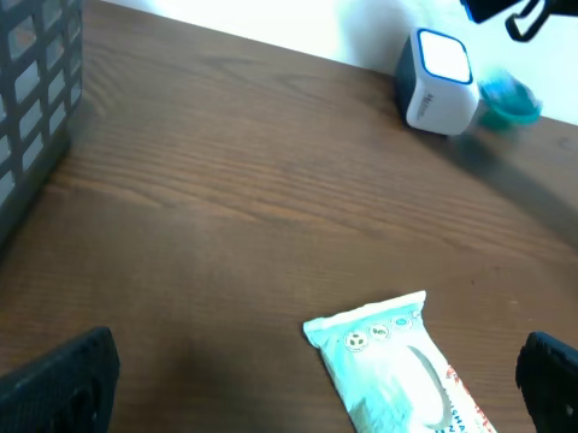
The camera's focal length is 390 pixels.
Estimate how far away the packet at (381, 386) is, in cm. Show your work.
Physical span ≈ 6.2 cm
Endpoints: (345, 405), (442, 356)
Span in the image = √((442 − 345)² + (405 − 356)²) = 109 px
Depth = focal length × physical span ÷ span in the image = 390 × 6.2 ÷ 109 = 22.2 cm
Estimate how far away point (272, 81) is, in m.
0.471
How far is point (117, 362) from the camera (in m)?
0.095
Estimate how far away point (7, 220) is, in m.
0.216
